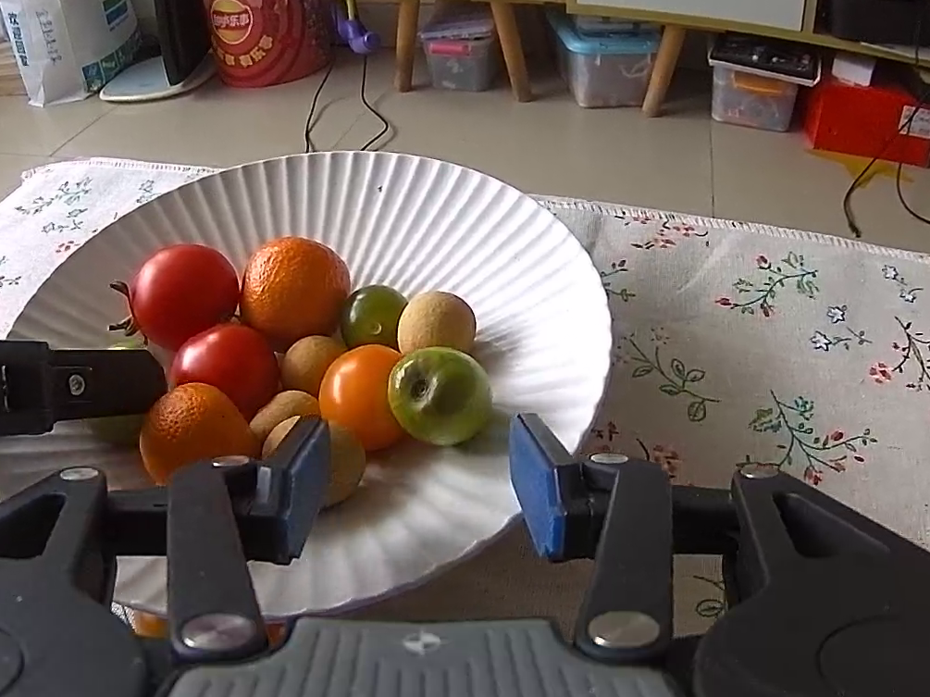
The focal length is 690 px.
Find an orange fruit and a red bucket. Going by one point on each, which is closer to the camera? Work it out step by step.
Orange fruit: pixel (293, 290), depth ≈ 22.3 cm
Red bucket: pixel (267, 27), depth ≈ 120.8 cm
Comparison: 22.3 < 120.8
Closer to the camera: orange fruit
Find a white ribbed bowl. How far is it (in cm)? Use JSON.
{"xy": [412, 223], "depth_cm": 26.6}
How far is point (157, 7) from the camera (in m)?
1.148
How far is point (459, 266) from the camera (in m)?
0.249
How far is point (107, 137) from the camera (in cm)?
119.9
